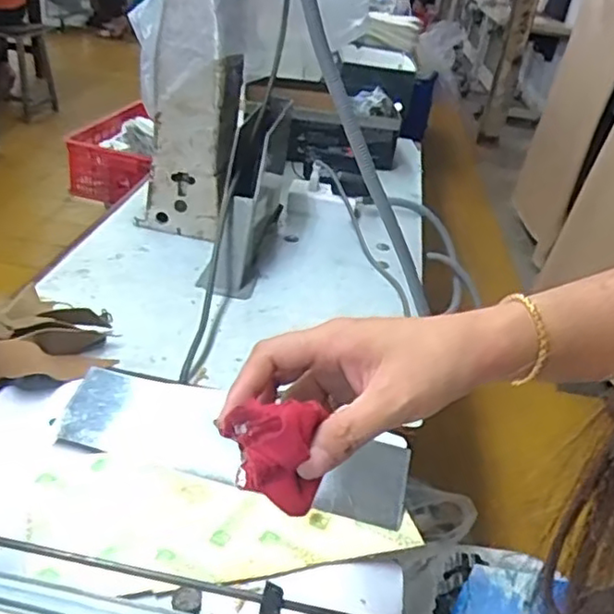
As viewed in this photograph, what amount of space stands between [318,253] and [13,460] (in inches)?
21.99

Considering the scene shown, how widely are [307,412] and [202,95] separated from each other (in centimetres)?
68.6

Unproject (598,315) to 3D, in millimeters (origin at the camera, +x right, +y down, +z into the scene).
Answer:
(155, 5, 346)

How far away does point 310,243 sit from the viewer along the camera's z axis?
103.9cm

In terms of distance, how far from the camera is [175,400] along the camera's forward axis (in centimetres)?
67.0

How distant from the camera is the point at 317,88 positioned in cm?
151.4

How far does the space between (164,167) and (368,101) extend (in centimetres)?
59.0

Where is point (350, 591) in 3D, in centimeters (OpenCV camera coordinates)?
(3.5, 22.6, 51.7)

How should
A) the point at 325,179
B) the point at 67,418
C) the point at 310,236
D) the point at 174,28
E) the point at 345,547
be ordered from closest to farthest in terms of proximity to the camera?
the point at 345,547 → the point at 67,418 → the point at 174,28 → the point at 310,236 → the point at 325,179

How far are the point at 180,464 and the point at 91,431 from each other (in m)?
0.090

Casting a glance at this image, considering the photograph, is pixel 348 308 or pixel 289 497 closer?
pixel 289 497

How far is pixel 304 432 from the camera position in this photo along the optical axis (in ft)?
1.001

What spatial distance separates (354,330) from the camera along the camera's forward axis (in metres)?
0.330

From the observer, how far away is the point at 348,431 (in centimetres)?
30.9

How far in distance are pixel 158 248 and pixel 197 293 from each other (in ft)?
0.458

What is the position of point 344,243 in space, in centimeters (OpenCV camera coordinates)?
(6.0, -10.1, 104.0)

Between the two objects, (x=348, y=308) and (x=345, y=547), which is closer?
(x=345, y=547)

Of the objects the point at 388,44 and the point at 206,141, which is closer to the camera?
the point at 206,141

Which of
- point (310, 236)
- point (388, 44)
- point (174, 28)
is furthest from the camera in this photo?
point (388, 44)

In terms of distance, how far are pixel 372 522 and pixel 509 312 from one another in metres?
0.295

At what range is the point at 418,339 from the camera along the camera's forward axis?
327mm

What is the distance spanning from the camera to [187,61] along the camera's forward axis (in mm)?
844

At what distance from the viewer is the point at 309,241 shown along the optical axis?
1.044 m
